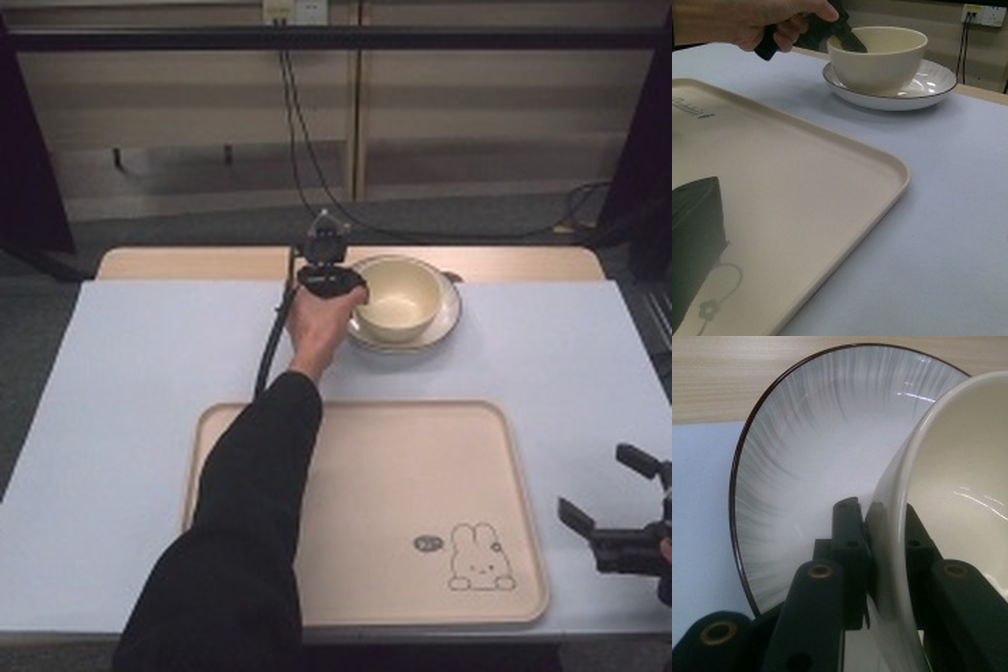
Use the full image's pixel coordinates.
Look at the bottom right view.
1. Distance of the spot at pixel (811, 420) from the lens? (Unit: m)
0.146 metres.
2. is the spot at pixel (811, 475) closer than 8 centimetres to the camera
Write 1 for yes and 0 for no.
0
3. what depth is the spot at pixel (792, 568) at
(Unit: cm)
12.4 centimetres.
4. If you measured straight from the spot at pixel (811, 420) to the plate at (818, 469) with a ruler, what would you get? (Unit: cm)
2.4 centimetres.
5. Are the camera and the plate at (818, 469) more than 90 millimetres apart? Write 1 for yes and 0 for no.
1
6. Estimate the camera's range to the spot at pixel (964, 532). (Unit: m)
0.134 metres.
